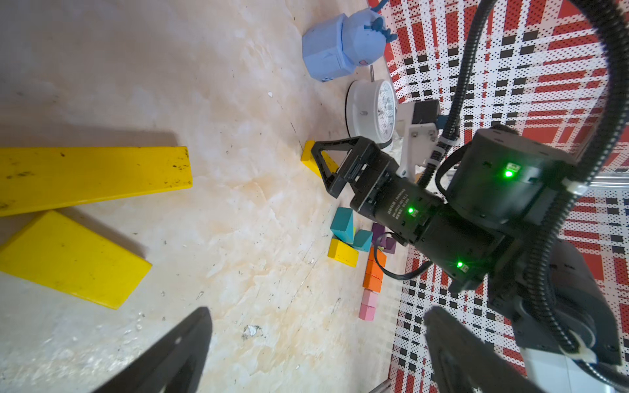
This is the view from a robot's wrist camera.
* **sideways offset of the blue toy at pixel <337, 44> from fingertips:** 0.9 inches to the right.
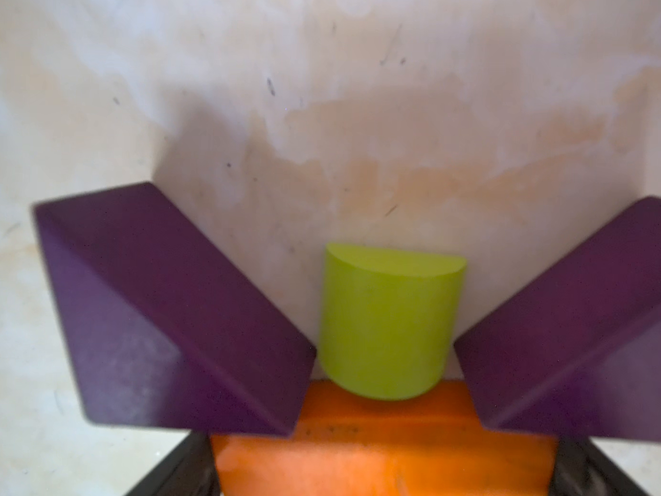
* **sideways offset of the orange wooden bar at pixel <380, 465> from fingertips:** 0.1 inches to the right.
